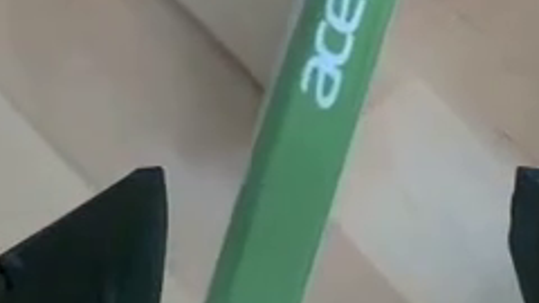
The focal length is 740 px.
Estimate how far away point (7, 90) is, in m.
0.206
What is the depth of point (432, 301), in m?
0.196
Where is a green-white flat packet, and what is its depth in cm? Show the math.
Location: (344, 43)
Opposite edges: (299, 9), (383, 36)
Span in the image = √((383 - 299)² + (36 - 9)²) = 88 px
Actual span ≈ 1.3 cm
Distance = focal length × actual span / span in the image = 740 × 1.3 / 88 = 10.9 cm
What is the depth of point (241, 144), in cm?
19.9
